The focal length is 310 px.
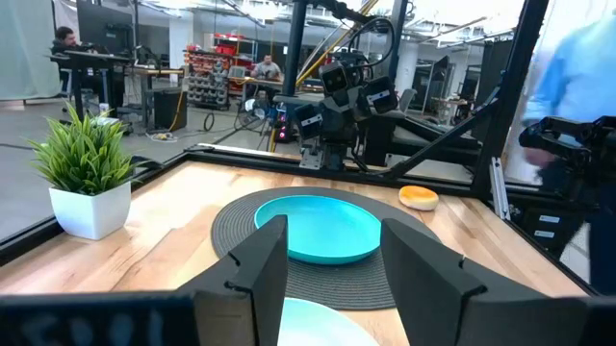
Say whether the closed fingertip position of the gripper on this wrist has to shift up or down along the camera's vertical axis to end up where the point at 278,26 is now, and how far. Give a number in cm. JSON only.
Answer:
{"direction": "up", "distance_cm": 193.0}

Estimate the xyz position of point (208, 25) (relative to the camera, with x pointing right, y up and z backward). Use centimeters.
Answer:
(-132.1, 194.4, -399.2)

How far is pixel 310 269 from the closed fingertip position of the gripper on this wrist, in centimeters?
24.8

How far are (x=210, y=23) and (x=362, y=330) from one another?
447.1cm

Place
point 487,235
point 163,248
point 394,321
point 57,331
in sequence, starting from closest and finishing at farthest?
point 57,331 → point 394,321 → point 163,248 → point 487,235

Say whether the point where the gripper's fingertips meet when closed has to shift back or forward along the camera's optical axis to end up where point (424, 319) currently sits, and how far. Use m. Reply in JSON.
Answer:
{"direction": "back", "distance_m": 0.033}

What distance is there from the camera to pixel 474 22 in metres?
3.182

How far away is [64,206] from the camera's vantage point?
0.345m

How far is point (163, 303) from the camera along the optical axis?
3.5 cm

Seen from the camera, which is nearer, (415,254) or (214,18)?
(415,254)

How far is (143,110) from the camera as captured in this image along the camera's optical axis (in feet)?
10.997

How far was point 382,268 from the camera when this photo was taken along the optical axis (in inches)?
13.78

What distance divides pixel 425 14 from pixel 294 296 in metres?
3.654

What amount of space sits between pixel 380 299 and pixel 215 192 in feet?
0.961

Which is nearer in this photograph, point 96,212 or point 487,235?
point 96,212

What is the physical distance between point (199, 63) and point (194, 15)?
61.6 centimetres

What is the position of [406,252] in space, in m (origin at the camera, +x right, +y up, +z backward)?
(0.027, -0.021, -0.086)

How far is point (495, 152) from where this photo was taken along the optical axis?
679 mm

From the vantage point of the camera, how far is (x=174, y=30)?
157.91 inches

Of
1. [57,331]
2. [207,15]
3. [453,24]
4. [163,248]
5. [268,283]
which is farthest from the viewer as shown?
[207,15]

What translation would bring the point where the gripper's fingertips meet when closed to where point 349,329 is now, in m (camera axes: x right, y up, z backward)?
(0.024, -0.113, -0.158)

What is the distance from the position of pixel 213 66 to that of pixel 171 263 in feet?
13.522

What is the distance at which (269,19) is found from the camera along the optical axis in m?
3.933

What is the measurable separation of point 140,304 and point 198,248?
339mm

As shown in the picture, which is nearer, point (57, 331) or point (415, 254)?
point (57, 331)

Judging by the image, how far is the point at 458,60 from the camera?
325.5cm

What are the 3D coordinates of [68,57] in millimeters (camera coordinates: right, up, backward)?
(-1866, 918, -2376)
